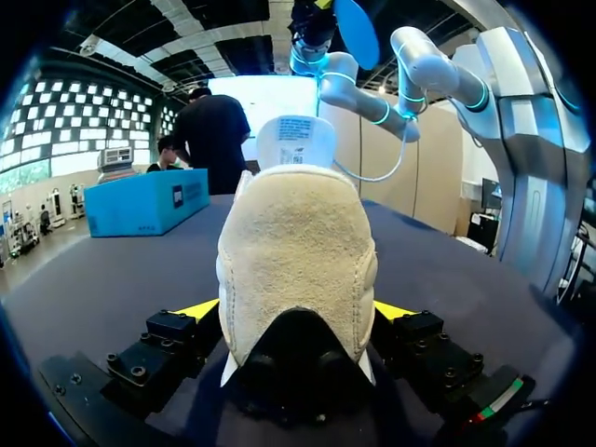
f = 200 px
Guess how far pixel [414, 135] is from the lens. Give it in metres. 0.541 m
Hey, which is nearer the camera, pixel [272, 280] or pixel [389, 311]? pixel [272, 280]
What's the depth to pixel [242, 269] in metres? 0.063 m
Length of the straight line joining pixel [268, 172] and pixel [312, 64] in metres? 0.586 m
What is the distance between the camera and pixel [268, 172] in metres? 0.063 m
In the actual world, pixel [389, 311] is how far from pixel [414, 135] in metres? 0.690 m
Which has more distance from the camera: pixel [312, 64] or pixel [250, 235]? pixel [312, 64]
